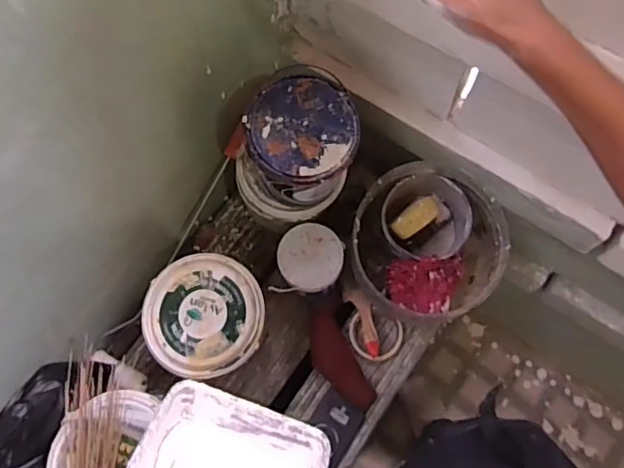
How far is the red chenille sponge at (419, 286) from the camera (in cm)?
86.8
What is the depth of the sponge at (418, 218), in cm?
86.0
